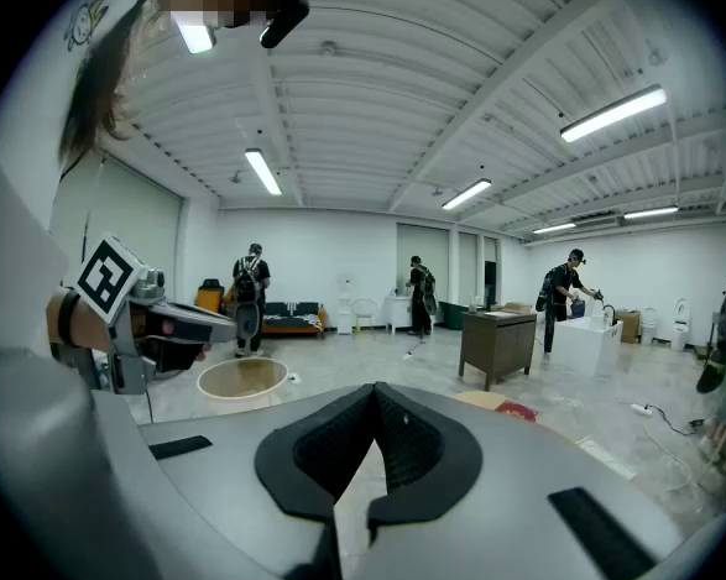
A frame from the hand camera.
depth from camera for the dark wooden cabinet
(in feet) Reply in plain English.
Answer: Measured from the camera, the dark wooden cabinet is 4.8 feet away.
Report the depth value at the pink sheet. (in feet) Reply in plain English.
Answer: I'd need a view that shows the pink sheet, and this one doesn't.
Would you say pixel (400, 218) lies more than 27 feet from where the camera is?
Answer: No.
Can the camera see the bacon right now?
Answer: No.
